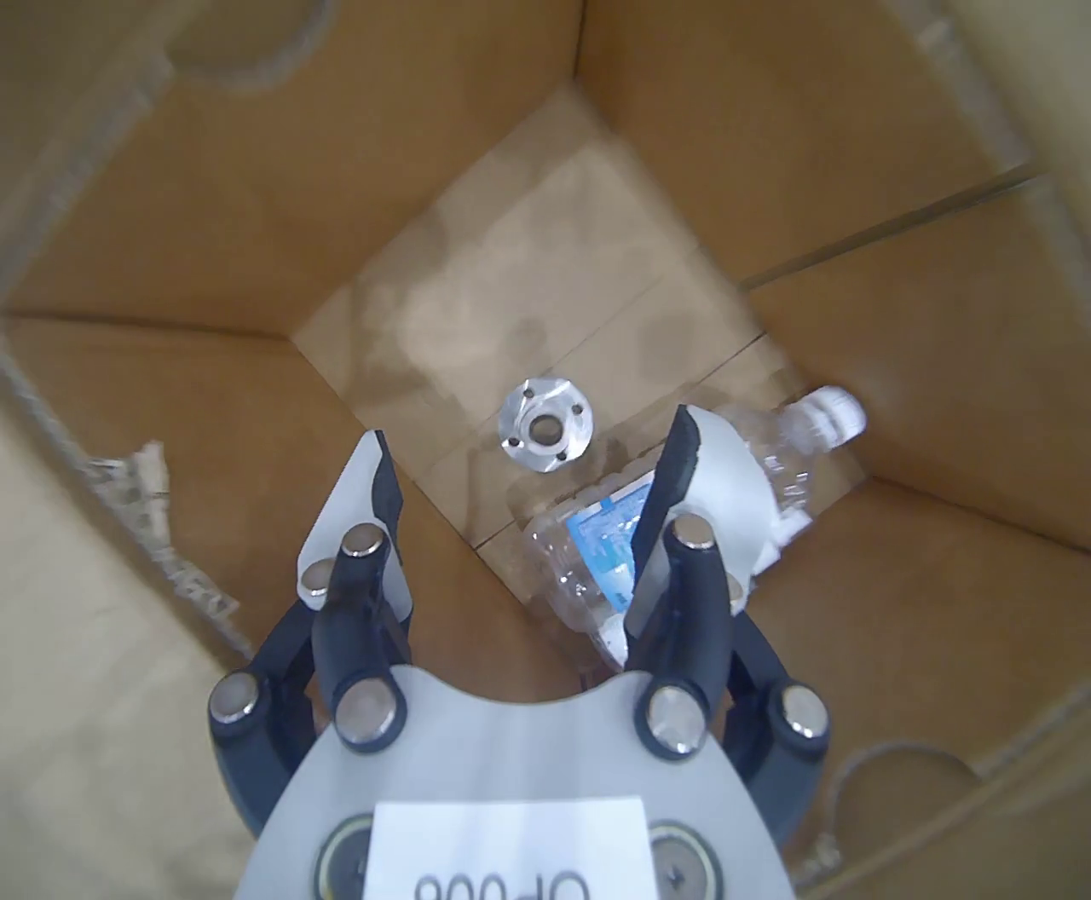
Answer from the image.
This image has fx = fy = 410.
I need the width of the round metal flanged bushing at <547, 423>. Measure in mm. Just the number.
54
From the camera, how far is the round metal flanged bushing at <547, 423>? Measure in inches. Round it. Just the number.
9
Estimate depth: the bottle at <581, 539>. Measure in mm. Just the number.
196
